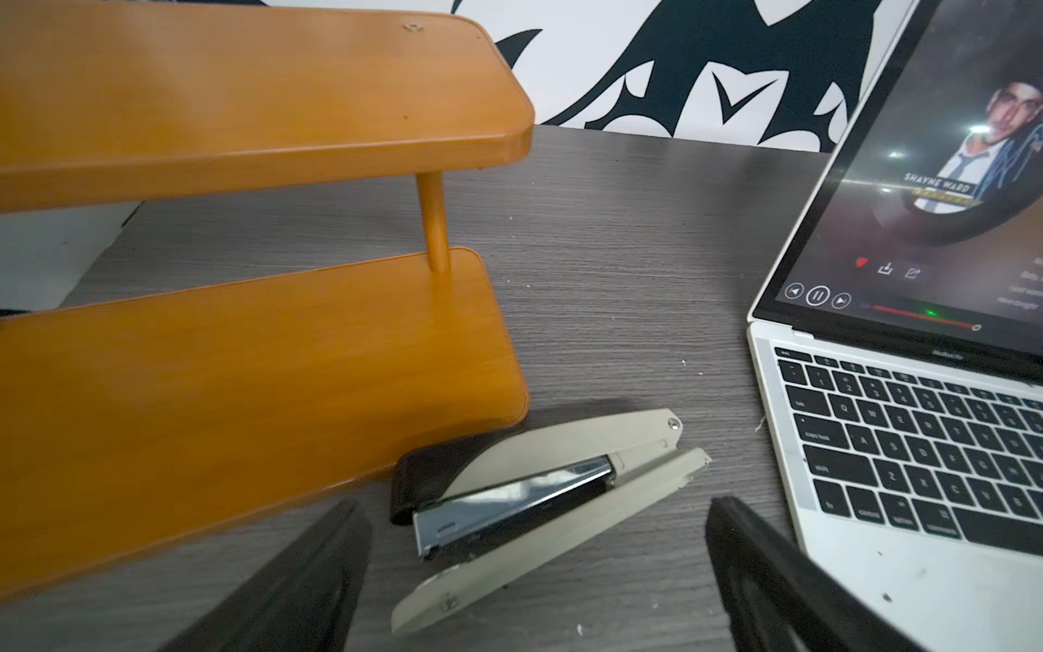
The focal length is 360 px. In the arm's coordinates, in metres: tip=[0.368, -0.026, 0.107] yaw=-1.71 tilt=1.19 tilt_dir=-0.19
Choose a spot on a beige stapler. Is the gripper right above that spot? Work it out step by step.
Beige stapler: pixel (541, 497)
Going straight down, the gripper lands at: (512, 563)
Offset right in the image ≈ 0.012 m
Offset up in the image ≈ 0.024 m
Image right, in the arm's axes = (cos(yaw), sin(yaw)) = (cos(-1.71), sin(-1.71)) = (-0.139, -0.990)
Image up, in the arm's axes = (-sin(yaw), cos(yaw)) = (0.990, -0.139)
Move = offset right * image right + offset up * image up = 0.012 * (-0.139, -0.990) + 0.024 * (0.990, -0.139) = (0.022, -0.015) m
New position = tip + move = (0.368, -0.026) + (0.022, -0.015) = (0.390, -0.041) m
Length of the move = sqrt(0.022^2 + (-0.015)^2) = 0.027 m
Lined up (within 0.02 m)? 0.027 >= 0.02, so no
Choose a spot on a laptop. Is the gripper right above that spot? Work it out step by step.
Laptop: pixel (903, 452)
Going straight down, the gripper lands at: (512, 563)
Offset right in the image ≈ 0.242 m
Offset up in the image ≈ 0.061 m
Image right, in the arm's axes = (cos(yaw), sin(yaw)) = (cos(-1.71), sin(-1.71)) = (-0.139, -0.990)
Image up, in the arm's axes = (-sin(yaw), cos(yaw)) = (0.990, -0.139)
Move = offset right * image right + offset up * image up = 0.242 * (-0.139, -0.990) + 0.061 * (0.990, -0.139) = (0.027, -0.248) m
New position = tip + move = (0.368, -0.026) + (0.027, -0.248) = (0.395, -0.274) m
Length of the move = sqrt(0.027^2 + (-0.248)^2) = 0.249 m
Lined up (within 0.02 m)? 0.249 >= 0.02, so no
